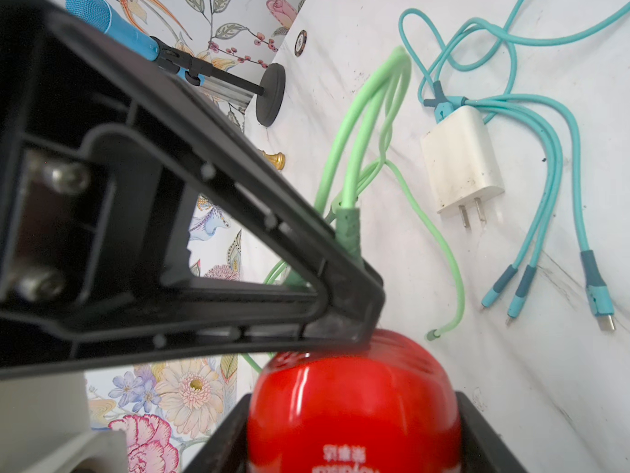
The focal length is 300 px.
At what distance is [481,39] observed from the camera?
0.736 ft

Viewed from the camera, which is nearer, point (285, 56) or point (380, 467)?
point (380, 467)

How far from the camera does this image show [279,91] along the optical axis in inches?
22.82

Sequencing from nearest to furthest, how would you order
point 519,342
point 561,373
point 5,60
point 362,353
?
point 5,60 → point 362,353 → point 561,373 → point 519,342

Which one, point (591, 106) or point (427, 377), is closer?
point (427, 377)

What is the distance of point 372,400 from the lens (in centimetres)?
6.5

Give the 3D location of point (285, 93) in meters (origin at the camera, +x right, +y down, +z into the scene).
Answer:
(-0.050, -0.244, 0.573)

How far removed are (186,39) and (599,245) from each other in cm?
82.4

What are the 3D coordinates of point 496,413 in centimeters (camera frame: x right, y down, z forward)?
(11.7, 10.7, 18.1)

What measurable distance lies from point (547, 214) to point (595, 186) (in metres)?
0.026

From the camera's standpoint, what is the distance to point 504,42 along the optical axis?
8.13 inches

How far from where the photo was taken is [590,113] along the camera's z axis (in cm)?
15.4

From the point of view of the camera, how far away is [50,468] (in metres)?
0.097

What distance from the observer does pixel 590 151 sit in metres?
0.152

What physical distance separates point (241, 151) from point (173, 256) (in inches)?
1.55

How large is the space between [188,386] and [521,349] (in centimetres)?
60.3

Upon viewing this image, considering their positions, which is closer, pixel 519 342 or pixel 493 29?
pixel 519 342

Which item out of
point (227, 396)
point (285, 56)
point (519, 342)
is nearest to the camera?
point (519, 342)

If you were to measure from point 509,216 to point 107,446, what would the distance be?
22.6 cm

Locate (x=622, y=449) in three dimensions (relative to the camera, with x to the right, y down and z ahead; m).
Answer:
(0.149, 0.096, 0.128)

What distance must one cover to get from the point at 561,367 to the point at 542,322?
23 millimetres

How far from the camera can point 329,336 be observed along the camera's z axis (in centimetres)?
7.0

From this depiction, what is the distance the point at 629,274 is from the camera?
0.132 metres
